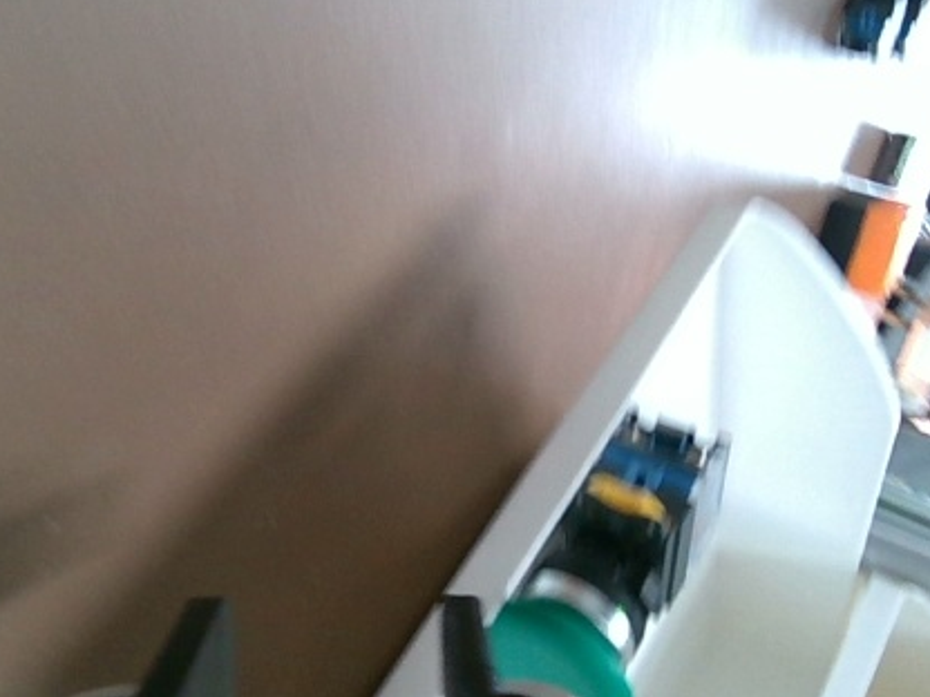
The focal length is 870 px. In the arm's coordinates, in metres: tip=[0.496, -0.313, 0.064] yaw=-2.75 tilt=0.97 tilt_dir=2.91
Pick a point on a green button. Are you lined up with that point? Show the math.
Green button: at (564, 642)
Going straight down, the gripper lands at: (116, 482)
Error right in the picture ≈ 0.036 m
Error up in the picture ≈ -0.013 m
Picture right, in the arm's axes = (cos(yaw), sin(yaw)) = (cos(-2.75), sin(-2.75)) = (-0.924, -0.382)
Picture up, in the arm's axes = (-sin(yaw), cos(yaw)) = (0.382, -0.924)
Move = error right * picture right + error up * picture up = 0.036 * (-0.924, -0.382) + (-0.013) * (0.382, -0.924) = (-0.038, -0.002) m
Goal = tip + move = (0.496, -0.313) + (-0.038, -0.002) = (0.458, -0.315) m
Distance to move = sqrt((-0.038)^2 + (-0.002)^2) = 0.038 m
Lined up (within 0.02 m)? 0.038 >= 0.02, so no
